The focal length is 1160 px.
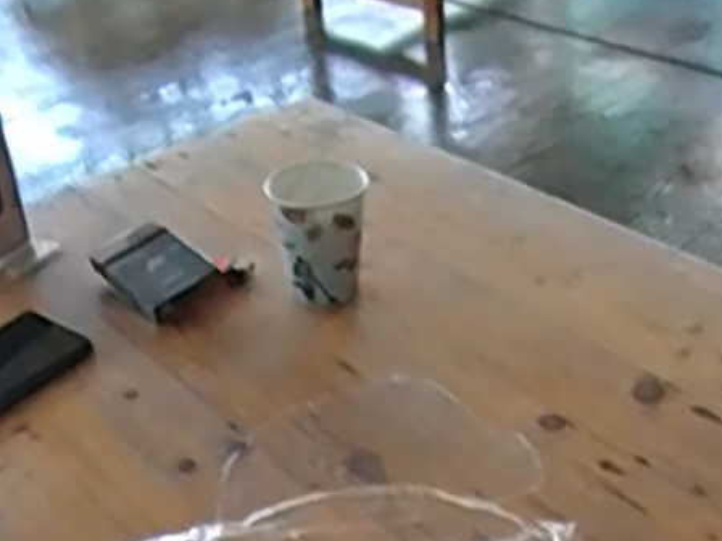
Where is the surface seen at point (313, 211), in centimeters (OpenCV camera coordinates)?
(-3.4, -4.2, 81.6)

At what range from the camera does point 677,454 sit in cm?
69.8

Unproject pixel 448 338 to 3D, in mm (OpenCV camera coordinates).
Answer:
(62, 48, 822)

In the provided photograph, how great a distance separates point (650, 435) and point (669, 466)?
0.094 ft

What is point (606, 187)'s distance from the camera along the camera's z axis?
90.03 inches

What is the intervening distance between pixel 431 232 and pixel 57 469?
35.5 cm

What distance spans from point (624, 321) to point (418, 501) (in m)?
0.24

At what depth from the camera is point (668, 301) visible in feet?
2.71

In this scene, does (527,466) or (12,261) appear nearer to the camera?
(527,466)

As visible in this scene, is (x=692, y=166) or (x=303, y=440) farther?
(x=692, y=166)

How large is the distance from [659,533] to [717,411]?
11.8 centimetres

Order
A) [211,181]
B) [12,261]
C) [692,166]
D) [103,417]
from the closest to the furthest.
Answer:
[103,417]
[12,261]
[211,181]
[692,166]

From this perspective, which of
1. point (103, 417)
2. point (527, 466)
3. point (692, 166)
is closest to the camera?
point (527, 466)

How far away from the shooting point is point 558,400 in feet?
2.46

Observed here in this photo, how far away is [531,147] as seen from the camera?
8.093 ft

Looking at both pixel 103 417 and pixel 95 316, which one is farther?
pixel 95 316

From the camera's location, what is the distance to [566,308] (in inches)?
33.22

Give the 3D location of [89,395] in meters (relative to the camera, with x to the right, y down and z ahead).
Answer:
(-0.184, 0.085, 0.783)

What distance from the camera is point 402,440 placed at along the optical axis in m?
0.71

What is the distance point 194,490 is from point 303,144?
49.1 cm

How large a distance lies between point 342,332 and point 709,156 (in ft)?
5.99

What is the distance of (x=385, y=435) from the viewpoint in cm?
71.2

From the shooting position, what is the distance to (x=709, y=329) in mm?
794
